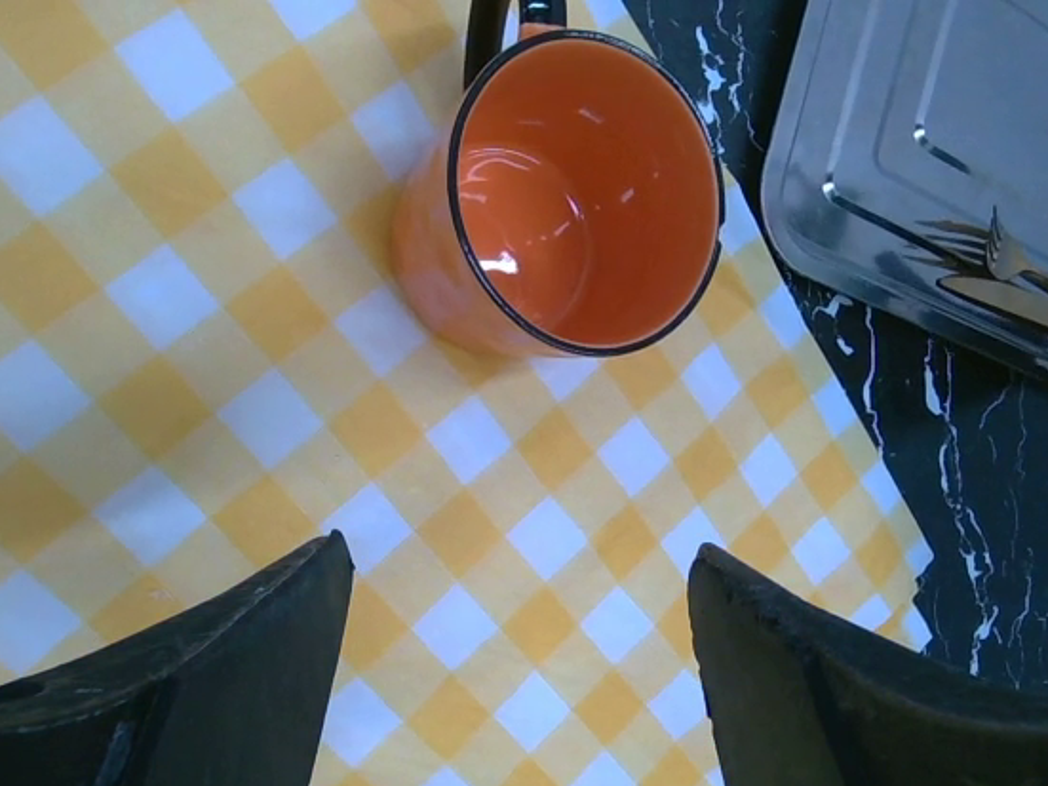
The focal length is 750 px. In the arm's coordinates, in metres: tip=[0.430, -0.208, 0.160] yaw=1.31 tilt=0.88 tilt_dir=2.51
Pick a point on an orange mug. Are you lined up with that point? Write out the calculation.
Orange mug: pixel (560, 219)
Spot straight below the gripper: (373, 491)
Offset right in the image: about 0.071 m
Offset up in the image: about 0.102 m
Image right, in the arm's axes = (cos(yaw), sin(yaw)) = (cos(1.31), sin(1.31)) = (0.258, 0.966)
Image up, in the arm's axes = (-sin(yaw), cos(yaw)) = (-0.966, 0.258)
Move = offset right * image right + offset up * image up = 0.071 * (0.258, 0.966) + 0.102 * (-0.966, 0.258) = (-0.080, 0.095) m
Goal = tip + move = (0.430, -0.208) + (-0.080, 0.095) = (0.350, -0.113) m
Distance to move = sqrt((-0.080)^2 + 0.095^2) = 0.124 m
Lined up (within 0.02 m)? 0.124 >= 0.02, so no
